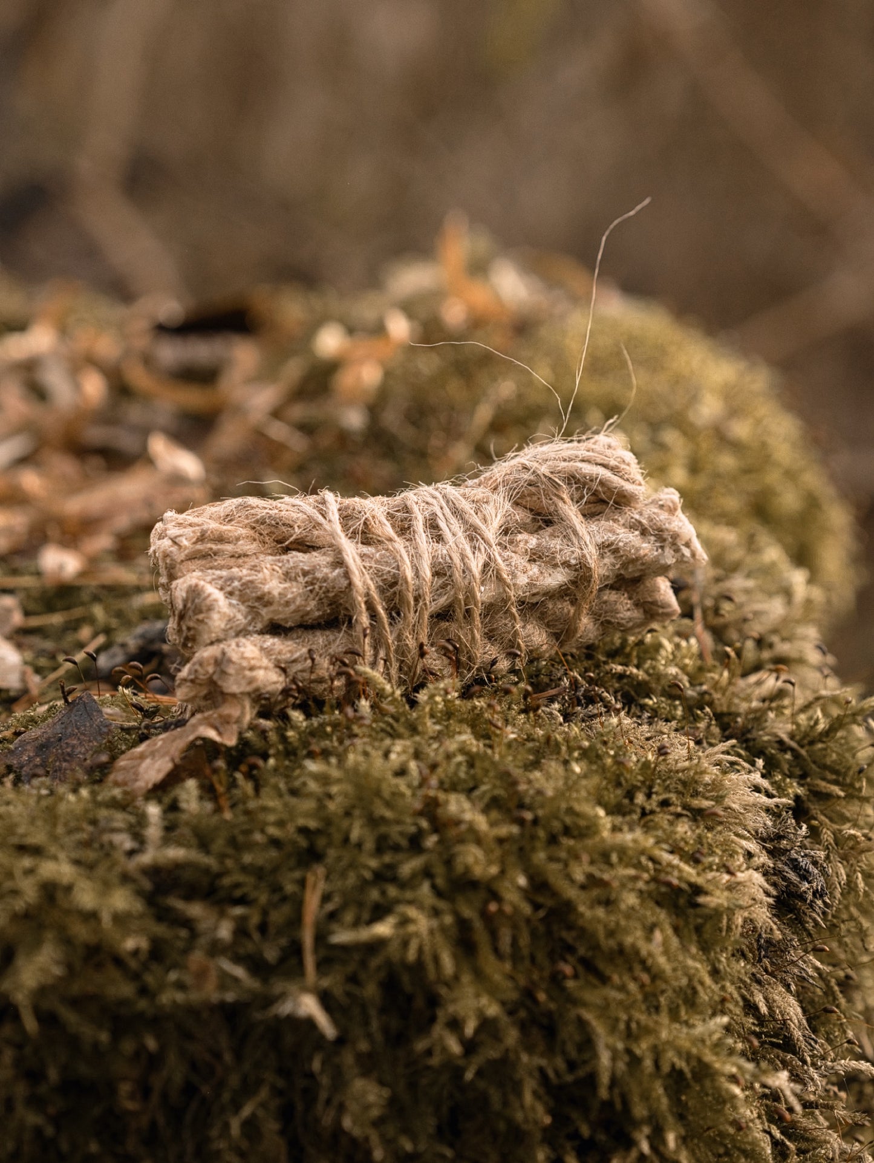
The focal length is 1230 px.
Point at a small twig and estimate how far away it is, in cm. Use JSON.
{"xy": [309, 921], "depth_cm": 14.2}
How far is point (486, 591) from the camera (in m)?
0.177
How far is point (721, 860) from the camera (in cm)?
16.2
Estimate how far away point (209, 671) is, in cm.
15.8
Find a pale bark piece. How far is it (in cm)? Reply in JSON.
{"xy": [176, 746], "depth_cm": 15.9}
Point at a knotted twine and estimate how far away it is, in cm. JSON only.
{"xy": [412, 582], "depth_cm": 17.1}
